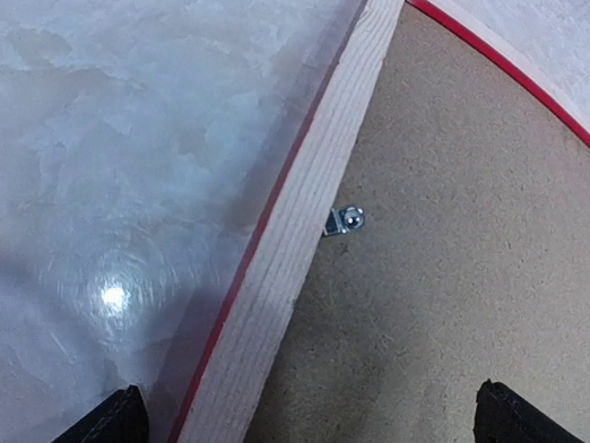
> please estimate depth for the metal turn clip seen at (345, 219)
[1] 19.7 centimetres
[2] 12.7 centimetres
[2]
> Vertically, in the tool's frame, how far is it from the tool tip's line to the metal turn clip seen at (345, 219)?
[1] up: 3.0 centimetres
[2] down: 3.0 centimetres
[1]
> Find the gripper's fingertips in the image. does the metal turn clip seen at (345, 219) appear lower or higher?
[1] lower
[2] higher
[2]
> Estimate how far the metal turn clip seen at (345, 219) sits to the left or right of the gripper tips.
Right: 1.2 centimetres
